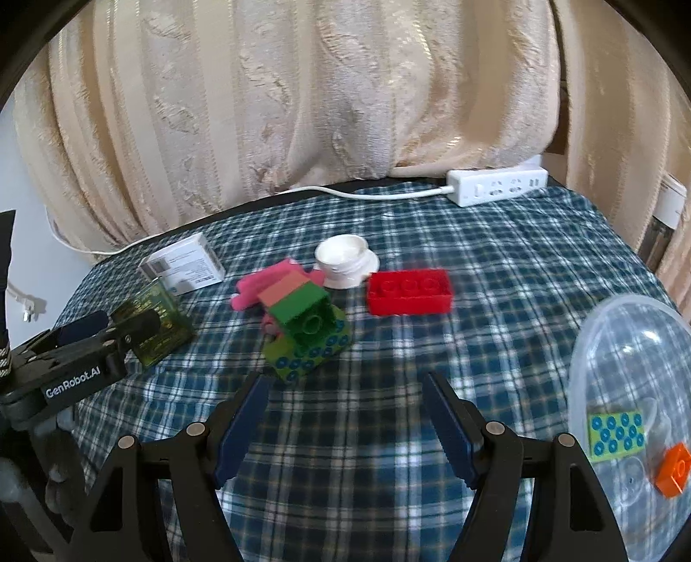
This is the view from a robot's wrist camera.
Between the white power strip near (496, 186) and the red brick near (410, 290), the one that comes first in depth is the red brick.
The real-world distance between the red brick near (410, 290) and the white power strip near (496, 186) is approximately 240 mm.
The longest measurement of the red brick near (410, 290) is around 66 mm.
